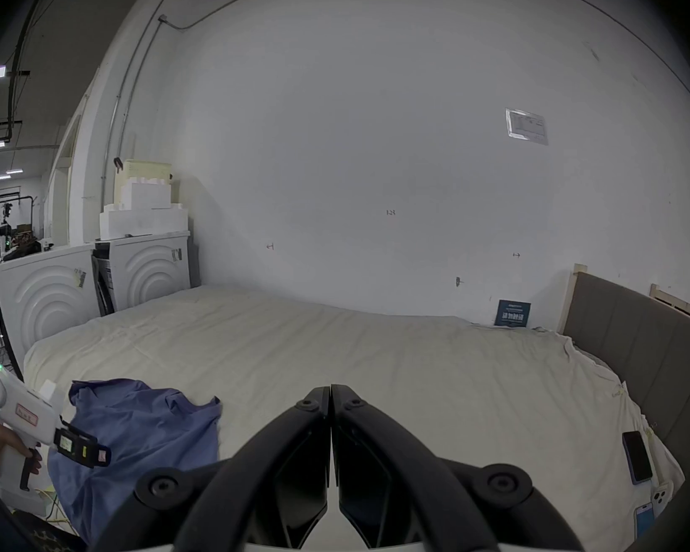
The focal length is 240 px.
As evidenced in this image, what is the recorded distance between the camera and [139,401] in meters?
0.346

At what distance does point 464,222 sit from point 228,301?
116.6 cm

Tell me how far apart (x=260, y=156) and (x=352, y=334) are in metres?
1.083

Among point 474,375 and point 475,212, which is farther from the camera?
point 475,212

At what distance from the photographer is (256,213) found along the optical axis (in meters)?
1.266

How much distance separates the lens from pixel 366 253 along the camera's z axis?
112.2 cm

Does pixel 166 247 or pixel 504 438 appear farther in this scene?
pixel 166 247

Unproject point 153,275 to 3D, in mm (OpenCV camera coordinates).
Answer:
(-1094, -15, 1080)

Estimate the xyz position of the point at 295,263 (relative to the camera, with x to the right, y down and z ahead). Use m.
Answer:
(-0.263, -0.068, 1.242)

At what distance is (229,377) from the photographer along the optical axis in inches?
20.32

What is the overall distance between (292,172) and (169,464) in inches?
49.51

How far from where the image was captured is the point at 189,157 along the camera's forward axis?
1366 mm

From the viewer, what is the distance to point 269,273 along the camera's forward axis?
4.270 ft

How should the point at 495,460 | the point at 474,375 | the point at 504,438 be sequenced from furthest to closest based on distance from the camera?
1. the point at 474,375
2. the point at 504,438
3. the point at 495,460

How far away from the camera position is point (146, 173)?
1.084m

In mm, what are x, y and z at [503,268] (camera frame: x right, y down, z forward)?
(728, -40, 944)

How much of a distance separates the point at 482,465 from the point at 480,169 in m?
1.078

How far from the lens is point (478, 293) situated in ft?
3.273

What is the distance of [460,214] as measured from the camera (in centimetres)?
96.6

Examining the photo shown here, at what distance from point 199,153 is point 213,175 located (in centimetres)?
25.6

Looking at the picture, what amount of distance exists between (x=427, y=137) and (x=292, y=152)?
682 mm

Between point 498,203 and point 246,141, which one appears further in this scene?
point 246,141

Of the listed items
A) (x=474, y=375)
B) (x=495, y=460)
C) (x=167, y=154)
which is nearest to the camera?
(x=495, y=460)
